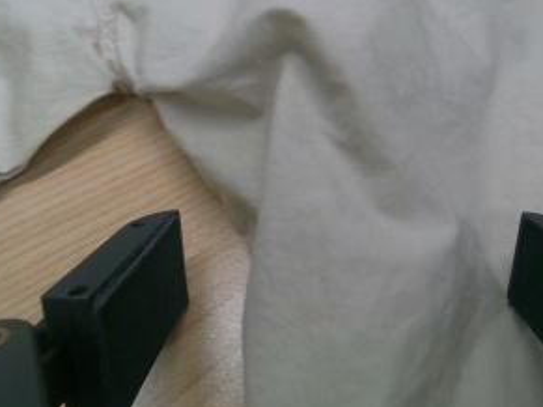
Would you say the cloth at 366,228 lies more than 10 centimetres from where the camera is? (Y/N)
N
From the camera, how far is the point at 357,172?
It's 9.0 centimetres away.
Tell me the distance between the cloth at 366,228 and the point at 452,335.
About 2.9 centimetres.
